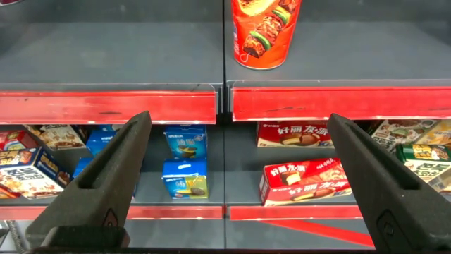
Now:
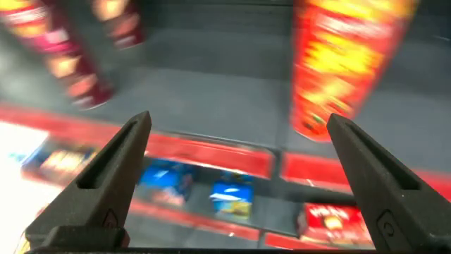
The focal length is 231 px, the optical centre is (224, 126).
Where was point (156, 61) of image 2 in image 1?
[59, 16]
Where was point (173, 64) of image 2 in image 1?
[83, 17]
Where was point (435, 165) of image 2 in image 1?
[380, 75]
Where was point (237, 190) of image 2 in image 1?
[189, 165]
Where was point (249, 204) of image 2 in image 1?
[205, 178]
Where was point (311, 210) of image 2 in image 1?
[271, 171]
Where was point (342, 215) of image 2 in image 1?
[301, 168]
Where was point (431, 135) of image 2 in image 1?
[371, 50]
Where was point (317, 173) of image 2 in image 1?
[270, 104]
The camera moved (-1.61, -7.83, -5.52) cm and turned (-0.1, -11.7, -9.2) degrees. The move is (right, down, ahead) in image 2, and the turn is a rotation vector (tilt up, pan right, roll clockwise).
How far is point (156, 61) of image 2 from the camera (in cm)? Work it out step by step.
Match in image 1: (59, 16)
Lens distortion: small
Corrected for the turn = (59, 16) rotated by (0.1, 11.7, 9.2) degrees = (138, 8)
Disparity in y = 8 - 61 = -53 px
Pixels from centre = 8 - 126 = -118 px
Depth = (focal length * move down - pixels from centre * move ahead) / disparity = (231 * (-7.83) - (-118) * (-5.52)) / (-53) = (-1808.73 - 651.36) / (-53) = -2460.09 / (-53) = 46.4 cm
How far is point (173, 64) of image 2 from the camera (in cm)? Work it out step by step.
Match in image 1: (83, 17)
Lens distortion: small
Corrected for the turn = (83, 17) rotated by (0.1, 11.7, 9.2) degrees = (158, 10)
Disparity in y = 10 - 64 = -54 px
Pixels from centre = 10 - 126 = -116 px
Depth = (focal length * move down - pixels from centre * move ahead) / disparity = (231 * (-7.83) - (-116) * (-5.52)) / (-54) = (-1808.73 - 640.32) / (-54) = -2449.05 / (-54) = 45.4 cm
